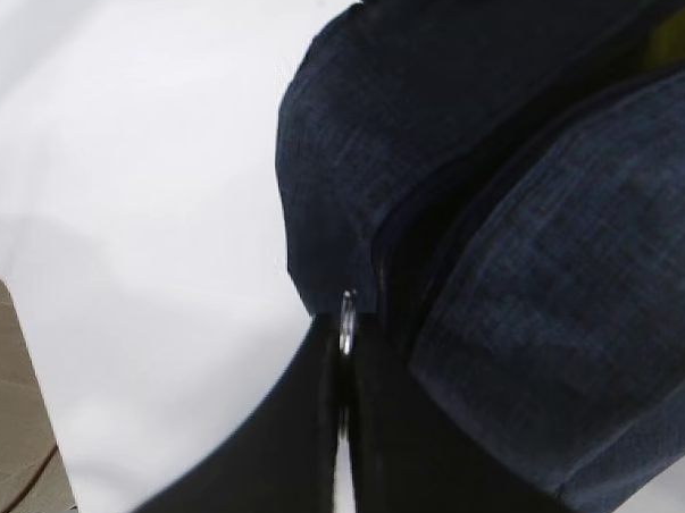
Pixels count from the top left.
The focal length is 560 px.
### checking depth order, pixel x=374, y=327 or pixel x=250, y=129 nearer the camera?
It looks like pixel x=374, y=327 is nearer.

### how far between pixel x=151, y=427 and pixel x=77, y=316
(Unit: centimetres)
~8.0 centimetres

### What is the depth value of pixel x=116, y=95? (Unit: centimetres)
The camera is 38.5 centimetres from pixel x=116, y=95.

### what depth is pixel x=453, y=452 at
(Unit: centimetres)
The depth is 7.1 centimetres.

